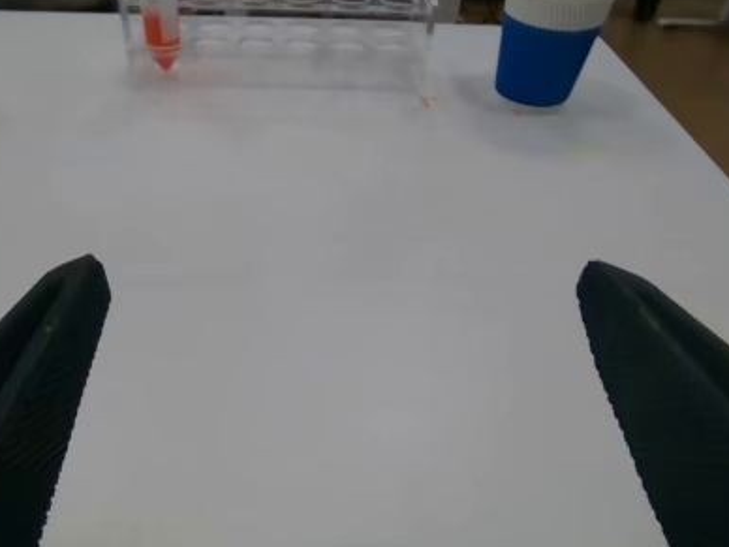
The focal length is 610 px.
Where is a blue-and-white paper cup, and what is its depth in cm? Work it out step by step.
Location: (568, 6)
Edge pixels: (503, 31), (593, 41)
Span in pixels = sqrt((593 - 503)^2 + (41 - 31)^2) = 91 px
Actual span: about 6.4 cm
Distance from the camera = focal length * actual span / span in pixels = 610 * 6.4 / 91 = 42.9 cm
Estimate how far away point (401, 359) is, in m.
0.298
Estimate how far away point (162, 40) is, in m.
0.482
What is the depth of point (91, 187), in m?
0.400
